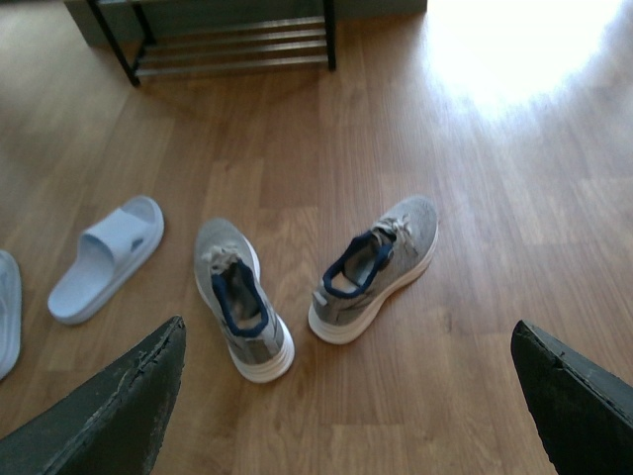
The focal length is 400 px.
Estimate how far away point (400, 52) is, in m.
0.96
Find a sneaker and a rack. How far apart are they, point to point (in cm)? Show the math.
Sneaker: pixel (383, 259), depth ≈ 50.0 cm
Rack: pixel (278, 44), depth ≈ 101.4 cm
Gap across the image ≈ 56.5 cm
Depth gap = 101.4 − 50.0 = 51.4 cm
Straight-line distance = √(gap across the image² + depth gap²) = √(56.5² + 51.4²) = 76.4 cm
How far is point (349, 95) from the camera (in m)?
0.87
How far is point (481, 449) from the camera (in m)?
0.47
